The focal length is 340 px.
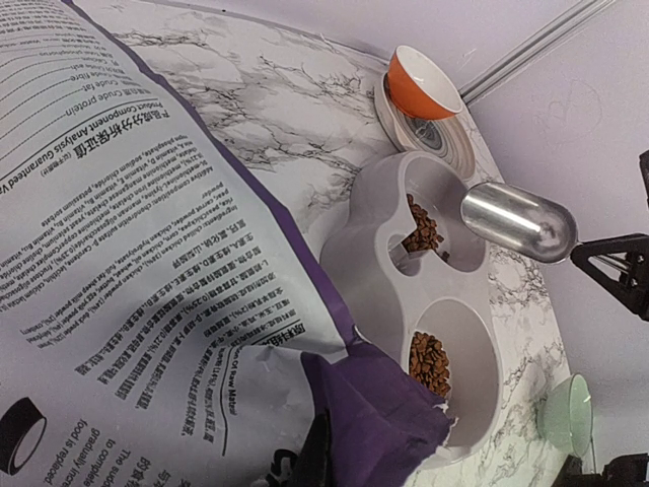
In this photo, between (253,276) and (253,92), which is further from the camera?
(253,92)

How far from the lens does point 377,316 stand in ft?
0.773

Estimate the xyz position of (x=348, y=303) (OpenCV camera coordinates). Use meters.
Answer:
(0.013, 0.039, 0.248)

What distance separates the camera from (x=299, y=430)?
85mm

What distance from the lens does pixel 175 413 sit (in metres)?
0.080

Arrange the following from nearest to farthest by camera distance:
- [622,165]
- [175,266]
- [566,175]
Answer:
[175,266] < [622,165] < [566,175]

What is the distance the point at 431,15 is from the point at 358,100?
0.233 m

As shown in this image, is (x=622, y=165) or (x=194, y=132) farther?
(x=622, y=165)

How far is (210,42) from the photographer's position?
29.1cm

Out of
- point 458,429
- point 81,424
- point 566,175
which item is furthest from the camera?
point 566,175

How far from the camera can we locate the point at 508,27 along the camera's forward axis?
48.6cm

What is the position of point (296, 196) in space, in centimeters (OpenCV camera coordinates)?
(-2.9, -4.5, 28.1)

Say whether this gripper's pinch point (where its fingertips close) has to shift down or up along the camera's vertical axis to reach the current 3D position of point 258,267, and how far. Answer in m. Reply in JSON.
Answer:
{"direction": "up", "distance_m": 0.047}

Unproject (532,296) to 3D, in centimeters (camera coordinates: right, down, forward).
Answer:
(32.5, 7.5, 48.4)

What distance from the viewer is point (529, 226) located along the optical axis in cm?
27.9

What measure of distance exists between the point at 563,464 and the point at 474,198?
474 mm

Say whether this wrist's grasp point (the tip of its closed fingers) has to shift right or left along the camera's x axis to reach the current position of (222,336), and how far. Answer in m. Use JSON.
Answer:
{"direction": "left", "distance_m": 0.038}

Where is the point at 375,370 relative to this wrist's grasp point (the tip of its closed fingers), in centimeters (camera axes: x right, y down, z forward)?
(1.5, -1.0, 2.4)

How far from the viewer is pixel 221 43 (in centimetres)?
29.9

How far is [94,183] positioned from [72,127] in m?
0.022

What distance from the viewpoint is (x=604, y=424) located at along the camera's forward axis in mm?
480

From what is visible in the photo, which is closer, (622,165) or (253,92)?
(253,92)

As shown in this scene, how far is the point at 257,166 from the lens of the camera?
0.883ft

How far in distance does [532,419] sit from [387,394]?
0.414 meters

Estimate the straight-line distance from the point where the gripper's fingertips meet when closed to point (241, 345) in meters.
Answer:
0.043

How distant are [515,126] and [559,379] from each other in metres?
0.495

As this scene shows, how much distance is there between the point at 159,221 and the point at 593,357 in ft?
2.316
